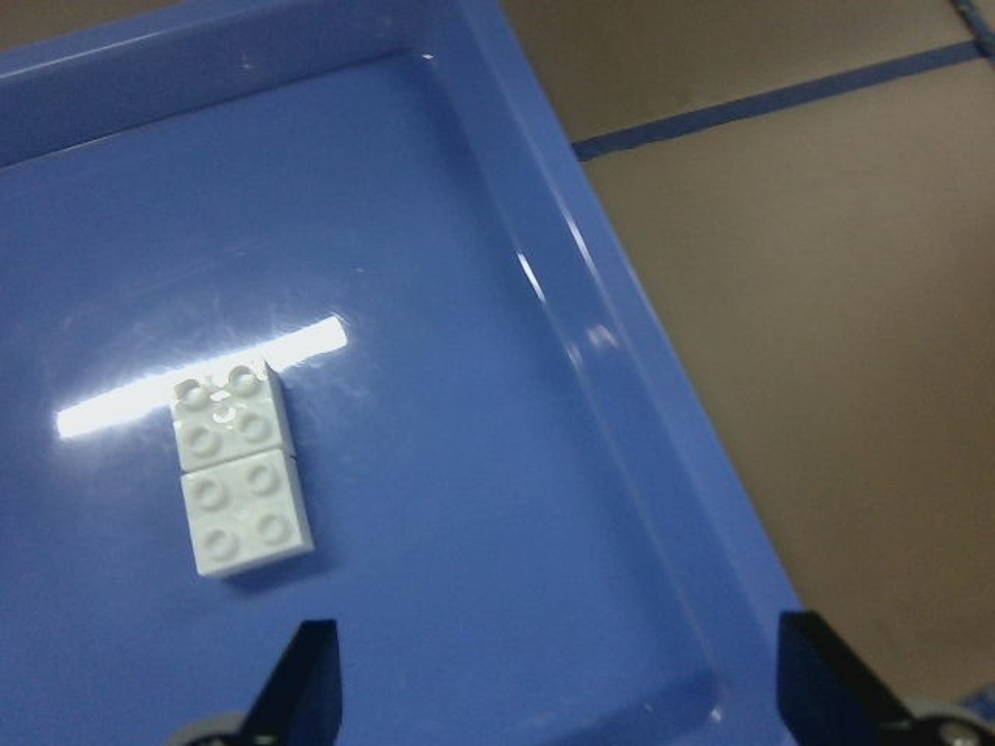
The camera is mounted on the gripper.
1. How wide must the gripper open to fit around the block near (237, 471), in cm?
approximately 3.4 centimeters
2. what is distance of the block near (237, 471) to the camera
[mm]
approximately 227 millimeters
